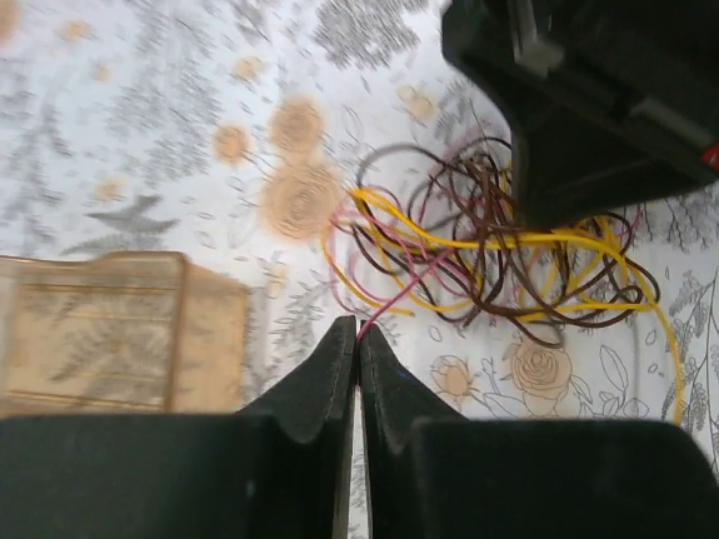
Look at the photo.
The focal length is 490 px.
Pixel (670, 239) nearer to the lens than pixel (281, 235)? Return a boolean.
true
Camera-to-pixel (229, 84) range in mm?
about 280mm
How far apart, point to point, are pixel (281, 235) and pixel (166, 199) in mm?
about 74mm
